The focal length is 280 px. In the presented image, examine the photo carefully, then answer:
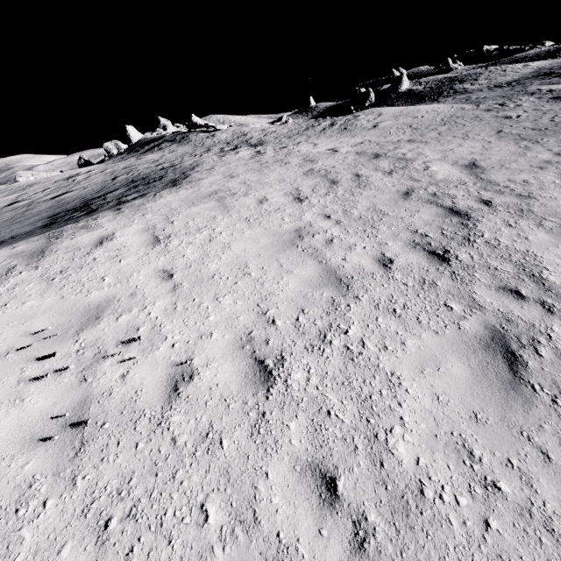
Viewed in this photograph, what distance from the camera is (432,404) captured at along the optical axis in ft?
10.4

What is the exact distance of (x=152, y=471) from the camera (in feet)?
9.12

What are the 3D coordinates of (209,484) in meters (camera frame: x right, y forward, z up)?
(-0.68, 2.67, -1.94)

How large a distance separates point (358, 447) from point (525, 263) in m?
4.64

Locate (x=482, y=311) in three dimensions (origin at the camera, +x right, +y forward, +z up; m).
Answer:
(3.02, 4.20, -0.47)

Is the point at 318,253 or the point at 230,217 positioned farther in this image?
the point at 230,217

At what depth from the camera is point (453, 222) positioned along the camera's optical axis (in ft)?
21.3

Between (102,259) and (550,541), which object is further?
(102,259)

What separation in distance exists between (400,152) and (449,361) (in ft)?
39.3

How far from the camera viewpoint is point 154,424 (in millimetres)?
3139

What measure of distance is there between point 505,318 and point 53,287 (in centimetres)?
728

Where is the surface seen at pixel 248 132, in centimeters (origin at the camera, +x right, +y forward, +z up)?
(-316, 2772, 1460)

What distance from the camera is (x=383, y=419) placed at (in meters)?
3.05

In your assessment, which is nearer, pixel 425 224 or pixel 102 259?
pixel 102 259

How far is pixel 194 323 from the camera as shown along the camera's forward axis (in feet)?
14.2

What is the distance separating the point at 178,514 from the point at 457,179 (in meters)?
10.6

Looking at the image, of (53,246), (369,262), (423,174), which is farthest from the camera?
(423,174)

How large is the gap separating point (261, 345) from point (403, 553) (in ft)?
8.04

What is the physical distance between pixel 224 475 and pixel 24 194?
22.4 metres

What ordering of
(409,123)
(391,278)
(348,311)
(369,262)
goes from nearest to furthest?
(348,311)
(391,278)
(369,262)
(409,123)

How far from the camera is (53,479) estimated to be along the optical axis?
2.77 m

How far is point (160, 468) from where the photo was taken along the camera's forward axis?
110 inches

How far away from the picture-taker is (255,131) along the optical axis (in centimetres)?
2753
